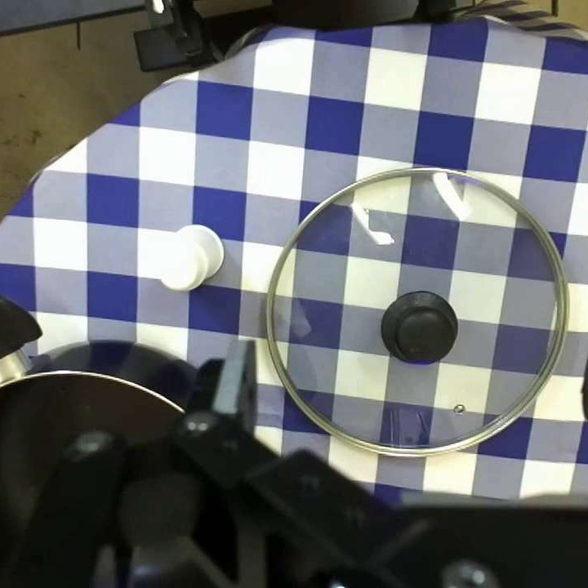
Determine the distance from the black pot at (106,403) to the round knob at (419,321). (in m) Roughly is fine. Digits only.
0.29
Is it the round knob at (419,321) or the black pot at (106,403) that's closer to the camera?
round knob
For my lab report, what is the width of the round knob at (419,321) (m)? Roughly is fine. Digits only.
0.06
